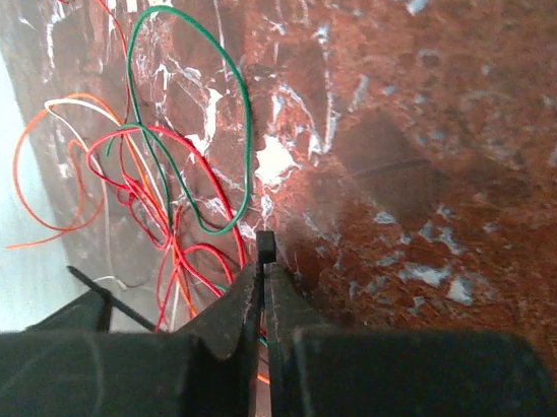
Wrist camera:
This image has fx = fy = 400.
The camera is separated from the spot at (423, 297) by 10 cm.
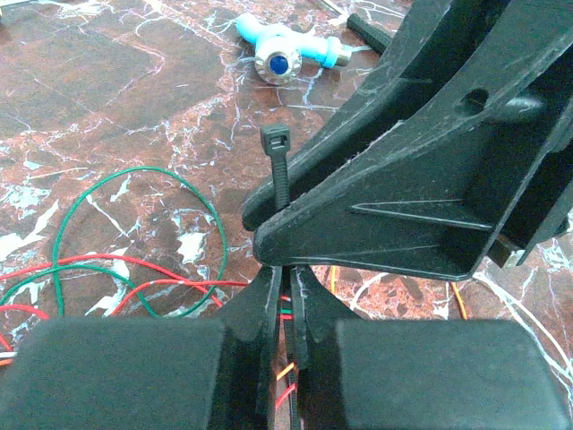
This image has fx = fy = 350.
The camera is separated from the spot at (85, 415) by 3 cm.
